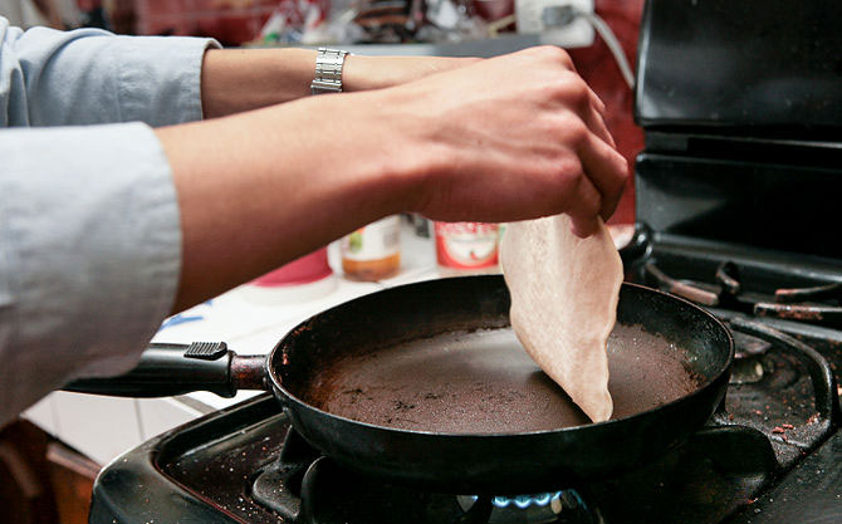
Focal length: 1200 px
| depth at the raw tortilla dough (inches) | 27 |
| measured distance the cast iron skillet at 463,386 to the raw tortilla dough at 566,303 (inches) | 4 |
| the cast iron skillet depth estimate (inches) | 29 |
